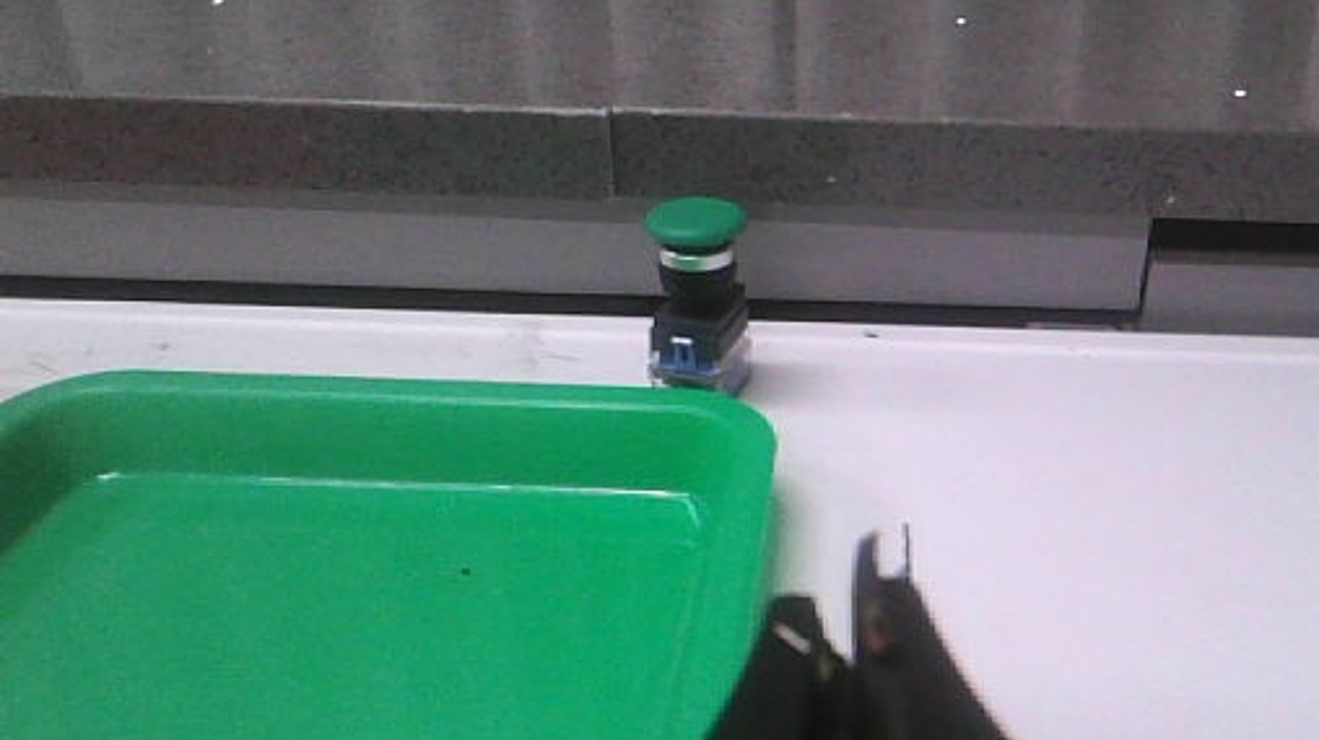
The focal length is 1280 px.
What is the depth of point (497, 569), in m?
0.401
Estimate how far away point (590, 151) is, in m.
0.517
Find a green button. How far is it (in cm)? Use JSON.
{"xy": [697, 292], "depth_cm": 46.9}
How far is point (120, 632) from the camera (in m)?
0.371
